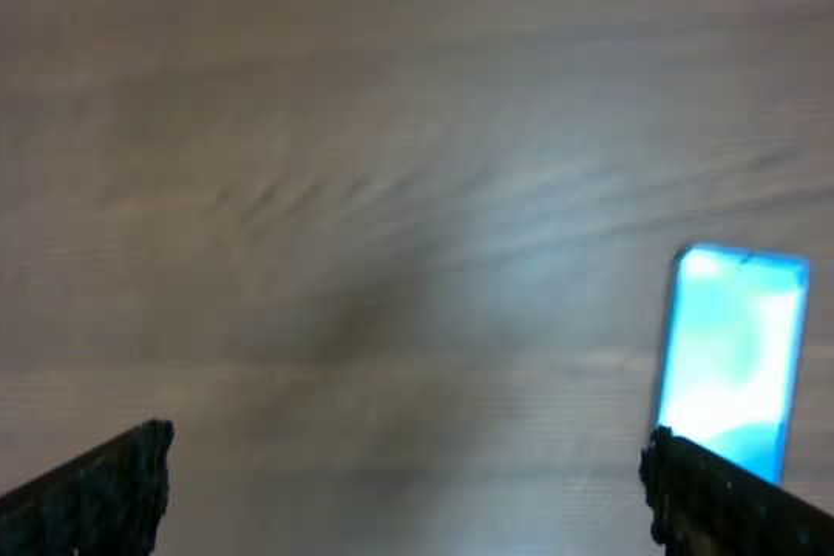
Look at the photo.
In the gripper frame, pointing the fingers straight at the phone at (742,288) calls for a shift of 200 millimeters to the right and 67 millimeters down.
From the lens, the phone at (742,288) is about 305 millimeters away.
